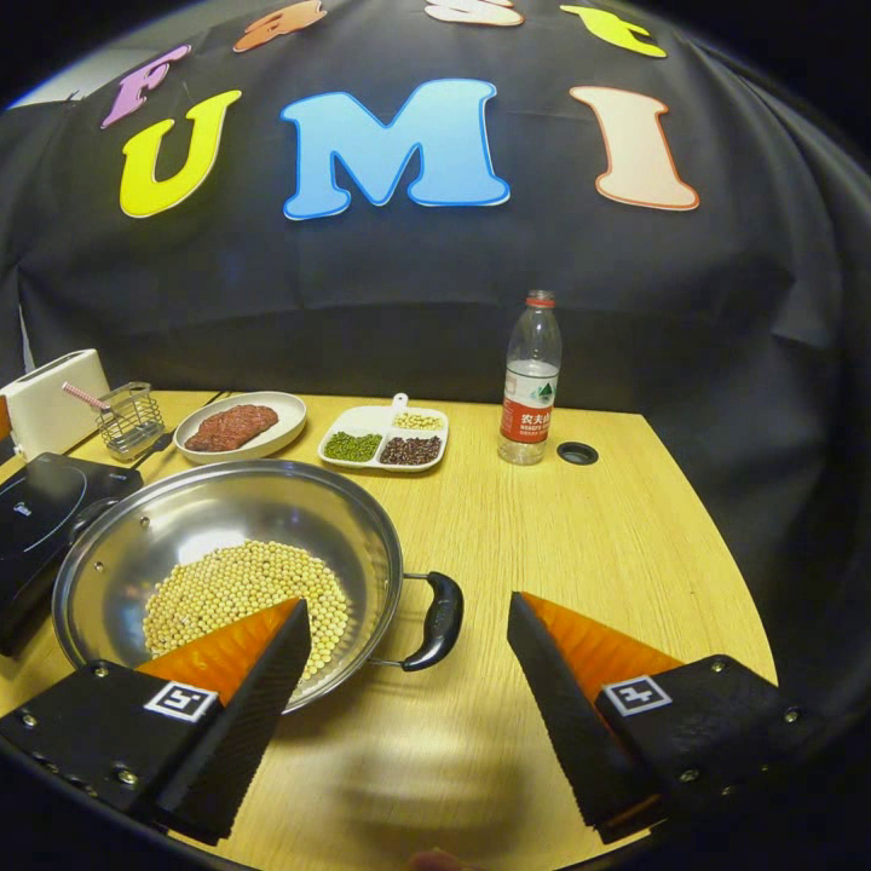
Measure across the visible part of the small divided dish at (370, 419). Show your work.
Real span ≈ 16.9 cm
Edges: (330, 426), (448, 436)
Span in pixels = √((448 − 330)² + (436 − 426)²) = 118 px
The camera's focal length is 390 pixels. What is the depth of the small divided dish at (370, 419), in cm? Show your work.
Depth = focal length × real span ÷ span in pixels = 390 × 16.9 ÷ 118 = 55.9 cm
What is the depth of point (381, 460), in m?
0.469
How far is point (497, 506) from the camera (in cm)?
39.9
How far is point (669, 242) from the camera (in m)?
0.394
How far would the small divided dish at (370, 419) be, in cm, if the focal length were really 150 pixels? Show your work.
Depth = focal length × real span ÷ span in pixels = 150 × 16.9 ÷ 118 = 21.5 cm
